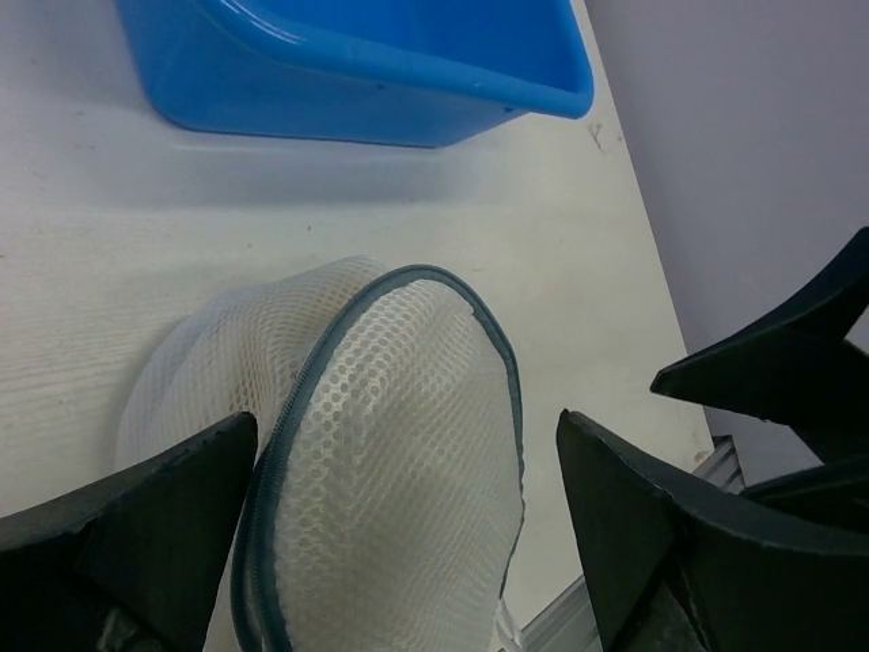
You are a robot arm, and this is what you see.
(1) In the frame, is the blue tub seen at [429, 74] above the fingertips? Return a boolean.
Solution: True
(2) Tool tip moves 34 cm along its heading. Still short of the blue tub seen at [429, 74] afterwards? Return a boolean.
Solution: False
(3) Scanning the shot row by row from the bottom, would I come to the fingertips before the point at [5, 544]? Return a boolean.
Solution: False
